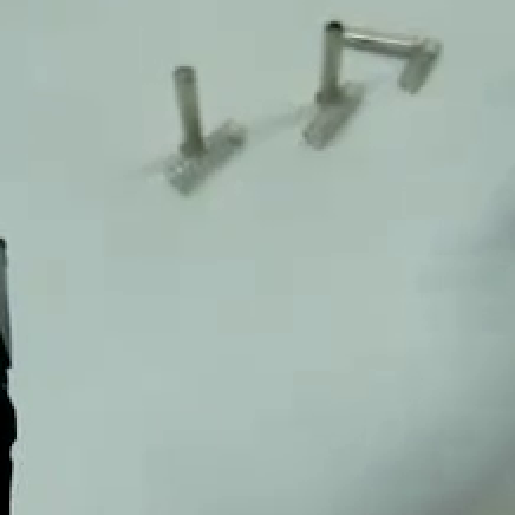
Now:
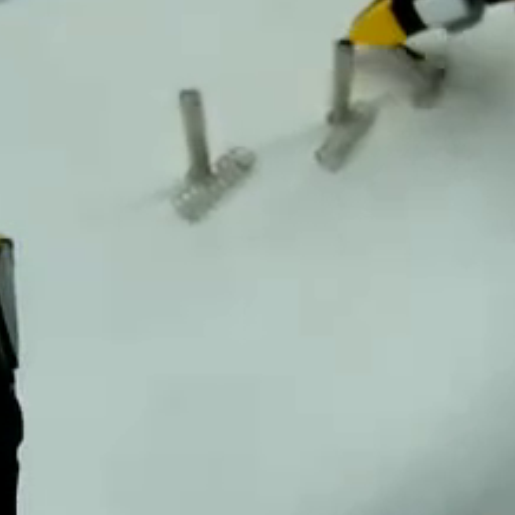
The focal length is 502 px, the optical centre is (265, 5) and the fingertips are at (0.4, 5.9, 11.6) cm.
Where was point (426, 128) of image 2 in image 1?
[413, 111]
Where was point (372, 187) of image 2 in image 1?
[358, 168]
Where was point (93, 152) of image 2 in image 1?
[90, 126]
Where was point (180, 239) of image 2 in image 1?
[173, 213]
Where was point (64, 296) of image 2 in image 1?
[61, 267]
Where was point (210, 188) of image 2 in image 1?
[202, 162]
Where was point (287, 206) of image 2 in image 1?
[276, 183]
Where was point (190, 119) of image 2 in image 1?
[184, 94]
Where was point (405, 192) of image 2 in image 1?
[390, 174]
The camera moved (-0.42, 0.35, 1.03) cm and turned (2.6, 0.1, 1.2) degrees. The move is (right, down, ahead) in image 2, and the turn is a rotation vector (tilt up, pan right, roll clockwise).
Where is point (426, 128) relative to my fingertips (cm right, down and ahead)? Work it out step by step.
In image 1: (413, 111)
Lens distortion: too large to triangulate
Depth ≈ 29.9 cm
Right of the camera ≈ 10.1 cm
Down from the camera ≈ 7.8 cm
From the fingertips = (right, down, depth) − fingertips = (10.1, 7.8, 29.9) − (0.4, 5.9, 11.6) = (9.7, 1.9, 18.3) cm
Is that point where the fingertips would close? no
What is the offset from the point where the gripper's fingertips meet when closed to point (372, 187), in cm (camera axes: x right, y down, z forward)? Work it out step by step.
In image 1: (358, 168)
Lens distortion: too large to triangulate
Depth ≈ 25.9 cm
Right of the camera ≈ 5.8 cm
Down from the camera ≈ 10.0 cm
From the fingertips = (right, down, depth) − fingertips = (5.8, 10.0, 25.9) − (0.4, 5.9, 11.6) = (5.4, 4.1, 14.3) cm
Is that point where the fingertips would close? no
